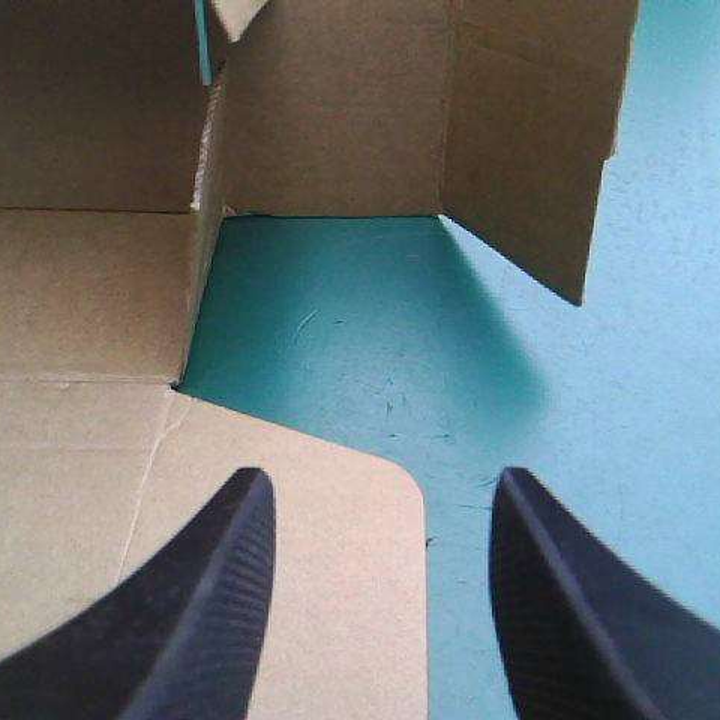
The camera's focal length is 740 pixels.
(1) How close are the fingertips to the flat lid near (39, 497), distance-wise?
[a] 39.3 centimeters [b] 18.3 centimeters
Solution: b
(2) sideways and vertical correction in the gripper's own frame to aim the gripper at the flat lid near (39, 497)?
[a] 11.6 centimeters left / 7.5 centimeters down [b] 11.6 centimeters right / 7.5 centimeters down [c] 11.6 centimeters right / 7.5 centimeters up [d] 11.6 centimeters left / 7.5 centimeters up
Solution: a
